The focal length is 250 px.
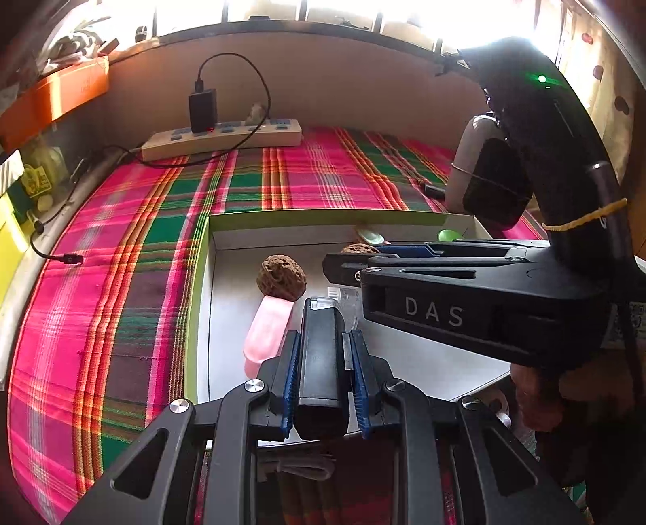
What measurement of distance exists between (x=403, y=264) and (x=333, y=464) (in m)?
0.102

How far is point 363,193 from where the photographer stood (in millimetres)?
277

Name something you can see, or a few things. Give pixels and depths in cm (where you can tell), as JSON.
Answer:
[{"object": "black rectangular block", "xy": [321, 364], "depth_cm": 9.6}, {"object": "white box", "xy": [226, 238], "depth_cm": 18.1}, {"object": "held walnut", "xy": [359, 248]}, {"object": "pink holder", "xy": [269, 335], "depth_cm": 12.0}]

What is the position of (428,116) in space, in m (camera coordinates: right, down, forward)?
(0.230, -0.324, 0.444)

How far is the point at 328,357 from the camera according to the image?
9.9cm

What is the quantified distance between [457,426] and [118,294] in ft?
0.737

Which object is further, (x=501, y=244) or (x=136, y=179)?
(x=136, y=179)

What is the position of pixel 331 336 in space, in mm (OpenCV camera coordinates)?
(4, 33, 109)

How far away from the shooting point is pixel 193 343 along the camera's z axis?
0.107 metres

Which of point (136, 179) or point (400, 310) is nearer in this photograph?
point (400, 310)

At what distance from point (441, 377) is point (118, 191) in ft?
1.323

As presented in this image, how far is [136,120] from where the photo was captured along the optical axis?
1.057ft

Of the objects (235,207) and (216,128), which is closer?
(235,207)

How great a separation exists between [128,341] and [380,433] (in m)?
0.164

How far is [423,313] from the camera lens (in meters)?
0.069

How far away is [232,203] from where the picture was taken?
0.230 m

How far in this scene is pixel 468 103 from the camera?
0.418 meters

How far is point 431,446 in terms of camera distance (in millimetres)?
47
